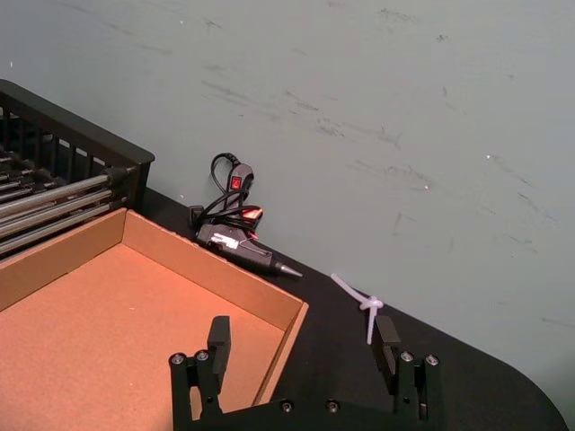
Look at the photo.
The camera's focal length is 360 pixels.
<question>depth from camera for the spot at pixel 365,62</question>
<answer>The depth is 13 in.</answer>
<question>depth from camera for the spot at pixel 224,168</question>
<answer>The depth is 17 in.</answer>
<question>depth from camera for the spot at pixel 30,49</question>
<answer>The depth is 18 in.</answer>
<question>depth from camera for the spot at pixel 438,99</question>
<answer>The depth is 13 in.</answer>
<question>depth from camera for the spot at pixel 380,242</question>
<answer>The depth is 16 in.</answer>
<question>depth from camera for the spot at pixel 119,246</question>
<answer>The depth is 14 in.</answer>
